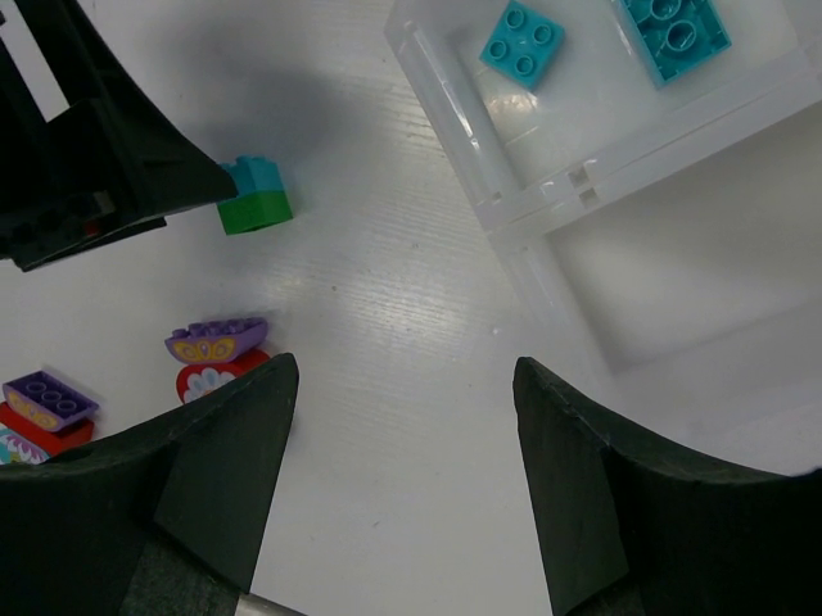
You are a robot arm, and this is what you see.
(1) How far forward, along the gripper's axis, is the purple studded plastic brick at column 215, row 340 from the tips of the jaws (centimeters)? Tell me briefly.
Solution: Approx. 11.4 centimeters.
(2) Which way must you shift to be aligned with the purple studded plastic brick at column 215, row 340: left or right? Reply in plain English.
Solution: Left for the purple studded plastic brick at column 215, row 340.
